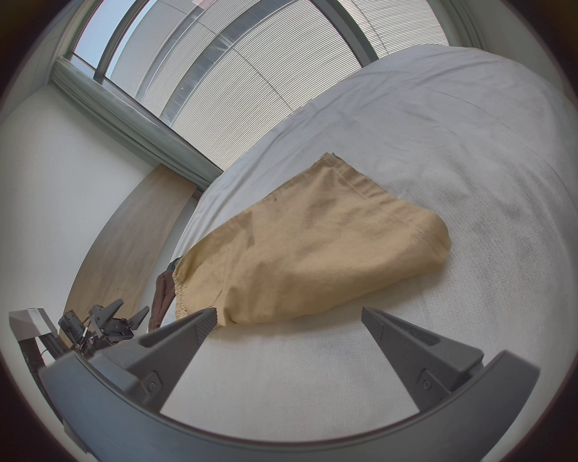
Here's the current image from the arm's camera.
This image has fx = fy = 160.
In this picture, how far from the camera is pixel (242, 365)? 6.7 inches.
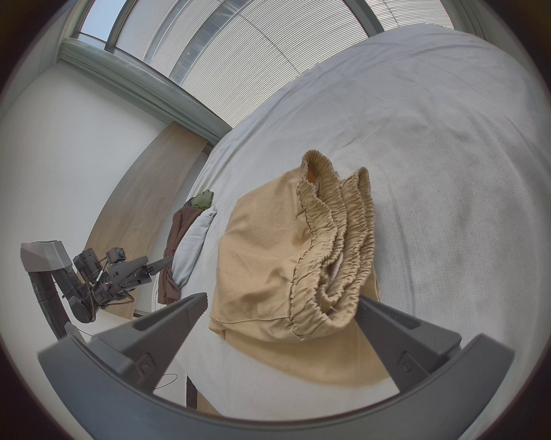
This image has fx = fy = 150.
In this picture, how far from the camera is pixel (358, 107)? 8.4 inches.
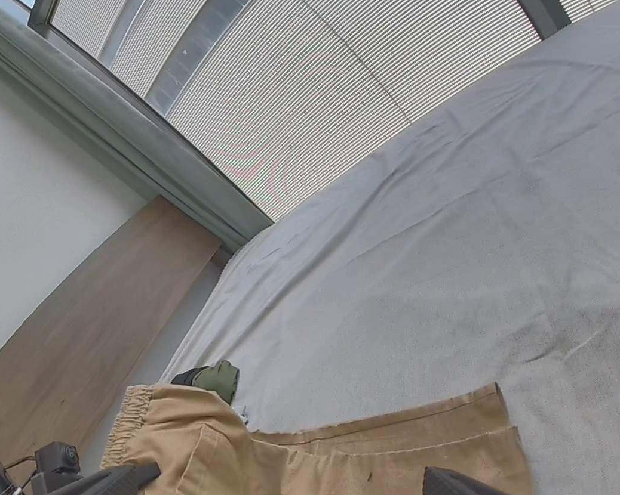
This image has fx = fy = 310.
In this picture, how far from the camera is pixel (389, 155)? 35.8 inches.
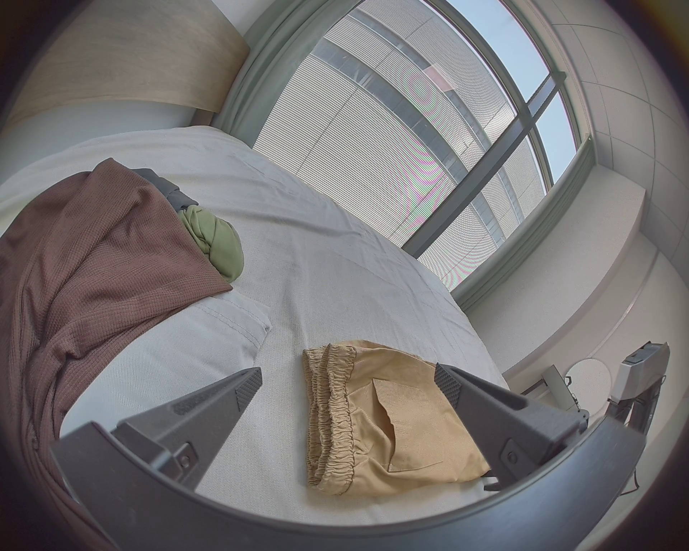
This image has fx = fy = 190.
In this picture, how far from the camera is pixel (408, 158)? 41.3 inches.
